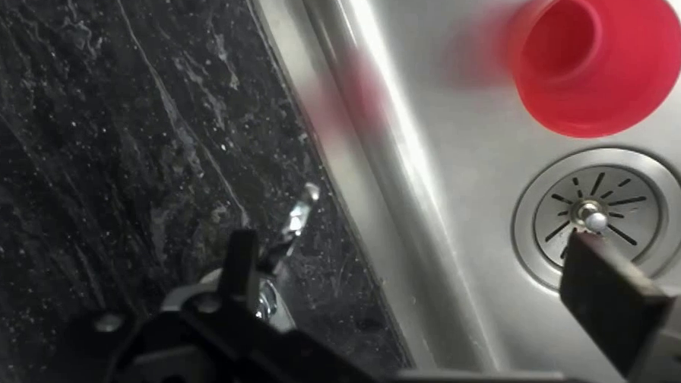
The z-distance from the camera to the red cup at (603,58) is 34.5 cm.
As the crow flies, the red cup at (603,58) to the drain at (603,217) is 12.2 cm.
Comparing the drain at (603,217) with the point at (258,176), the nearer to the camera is the point at (258,176).
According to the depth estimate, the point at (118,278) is 27.9 cm from the camera.
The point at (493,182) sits 39.4 cm from the camera.
